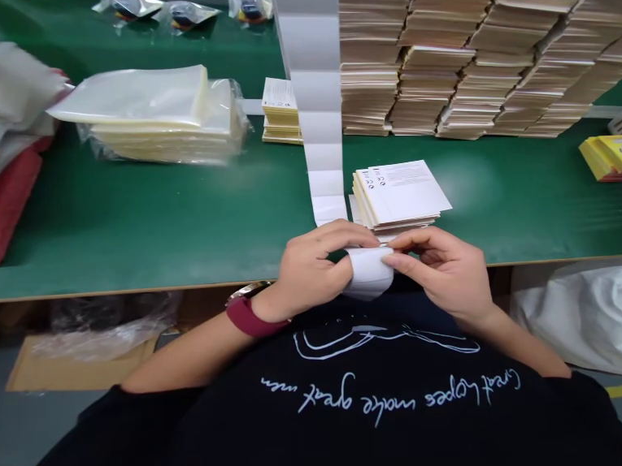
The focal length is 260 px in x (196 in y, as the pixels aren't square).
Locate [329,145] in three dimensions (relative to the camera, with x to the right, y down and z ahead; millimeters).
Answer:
(20, -122, 268)

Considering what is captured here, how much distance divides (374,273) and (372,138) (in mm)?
311

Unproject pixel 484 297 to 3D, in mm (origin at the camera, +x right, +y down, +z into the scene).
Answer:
(145, 72, 194)

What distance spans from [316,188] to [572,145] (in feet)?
1.57

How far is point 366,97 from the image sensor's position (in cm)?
32.0

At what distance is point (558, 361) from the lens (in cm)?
24.4

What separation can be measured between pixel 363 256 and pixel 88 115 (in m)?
0.35

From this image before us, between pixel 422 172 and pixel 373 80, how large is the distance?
0.16m

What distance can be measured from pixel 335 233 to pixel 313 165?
13.4cm

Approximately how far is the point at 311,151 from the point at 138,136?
19.5 centimetres

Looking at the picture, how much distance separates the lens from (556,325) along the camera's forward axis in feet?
1.50

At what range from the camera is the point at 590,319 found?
38.0 cm

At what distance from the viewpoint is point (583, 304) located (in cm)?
39.3

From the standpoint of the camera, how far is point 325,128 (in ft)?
0.82

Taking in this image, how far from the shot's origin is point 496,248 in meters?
0.32

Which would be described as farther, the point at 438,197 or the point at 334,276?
the point at 438,197

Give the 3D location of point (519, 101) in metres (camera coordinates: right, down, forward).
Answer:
(0.288, -0.243, 0.305)

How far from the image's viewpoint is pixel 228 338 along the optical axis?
260 mm

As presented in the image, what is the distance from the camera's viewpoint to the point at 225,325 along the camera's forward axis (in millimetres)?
274
